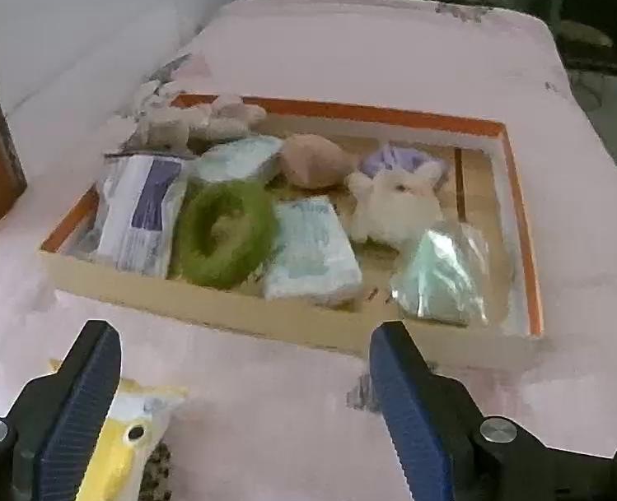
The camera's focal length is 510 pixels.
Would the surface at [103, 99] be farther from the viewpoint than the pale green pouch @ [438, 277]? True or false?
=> True.
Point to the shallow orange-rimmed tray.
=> [501, 206]
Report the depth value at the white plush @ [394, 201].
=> 31.1cm.
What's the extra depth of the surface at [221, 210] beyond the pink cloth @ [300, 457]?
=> 9.4cm.
